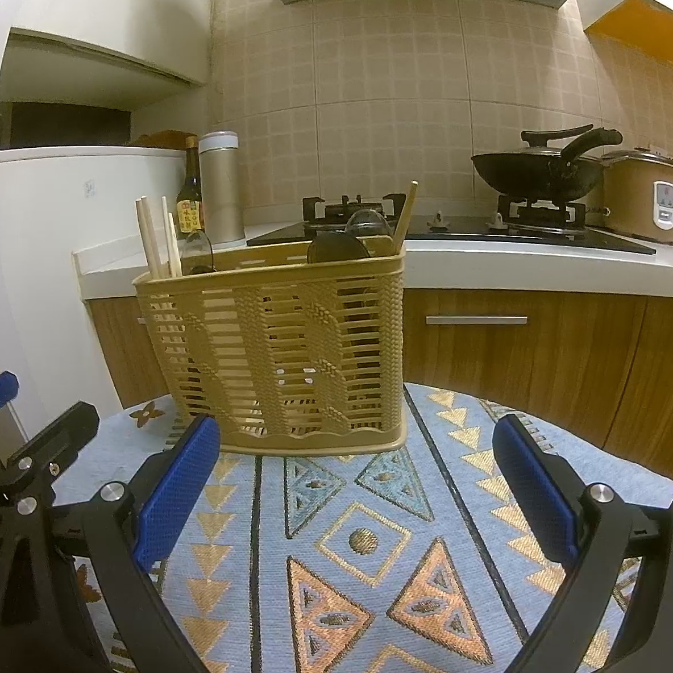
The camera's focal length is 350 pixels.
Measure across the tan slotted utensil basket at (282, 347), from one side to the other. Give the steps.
Physical size ≈ 16.4 cm
Edge pixels: (267, 245), (281, 455)
Apparent size = √((281 - 267)² + (455 - 245)²) = 210 px
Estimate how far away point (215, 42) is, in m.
0.801
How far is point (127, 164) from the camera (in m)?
0.604
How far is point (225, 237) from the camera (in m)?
0.551
